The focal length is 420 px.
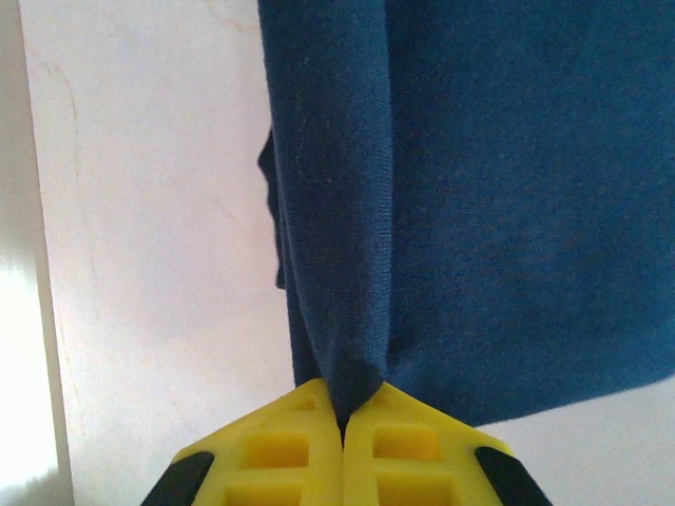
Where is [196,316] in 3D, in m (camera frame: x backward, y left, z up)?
(-0.319, 0.109, -0.050)

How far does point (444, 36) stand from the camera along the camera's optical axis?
19.9cm

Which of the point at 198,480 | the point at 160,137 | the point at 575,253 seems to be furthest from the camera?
the point at 160,137

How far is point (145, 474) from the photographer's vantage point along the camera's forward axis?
0.365 m

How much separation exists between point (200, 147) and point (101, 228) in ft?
0.442

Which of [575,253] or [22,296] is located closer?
[575,253]

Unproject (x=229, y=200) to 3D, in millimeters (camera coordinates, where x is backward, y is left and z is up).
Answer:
(-294, 77, 37)

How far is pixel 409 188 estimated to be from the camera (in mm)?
209

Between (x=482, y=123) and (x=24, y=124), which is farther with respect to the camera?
(x=24, y=124)

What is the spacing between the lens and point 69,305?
0.393 meters

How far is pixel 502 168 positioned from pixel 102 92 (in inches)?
12.86

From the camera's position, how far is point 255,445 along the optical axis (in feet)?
0.232

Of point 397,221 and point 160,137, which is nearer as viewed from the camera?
point 397,221

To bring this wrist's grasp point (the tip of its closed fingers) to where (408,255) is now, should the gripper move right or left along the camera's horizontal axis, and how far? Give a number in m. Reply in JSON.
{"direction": "right", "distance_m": 0.034}

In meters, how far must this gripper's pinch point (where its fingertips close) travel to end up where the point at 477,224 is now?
0.136

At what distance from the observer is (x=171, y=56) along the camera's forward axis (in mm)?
307

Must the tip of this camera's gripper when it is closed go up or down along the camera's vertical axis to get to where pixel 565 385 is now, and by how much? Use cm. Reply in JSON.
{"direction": "down", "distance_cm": 3.0}

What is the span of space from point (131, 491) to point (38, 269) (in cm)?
23.6

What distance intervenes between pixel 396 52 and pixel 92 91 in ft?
0.923

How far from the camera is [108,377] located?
1.235 ft

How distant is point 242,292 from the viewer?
0.296 m

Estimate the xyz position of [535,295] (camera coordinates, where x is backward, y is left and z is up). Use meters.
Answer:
(-0.199, -0.095, -0.021)

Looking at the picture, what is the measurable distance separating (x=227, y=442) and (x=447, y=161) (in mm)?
171

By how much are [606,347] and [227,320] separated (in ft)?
0.774

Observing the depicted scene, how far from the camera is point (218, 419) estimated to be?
1.044ft

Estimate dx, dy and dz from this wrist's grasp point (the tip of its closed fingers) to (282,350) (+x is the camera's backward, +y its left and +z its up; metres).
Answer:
(-0.191, 0.040, -0.033)

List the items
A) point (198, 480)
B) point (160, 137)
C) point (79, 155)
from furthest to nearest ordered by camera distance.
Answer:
point (79, 155)
point (160, 137)
point (198, 480)
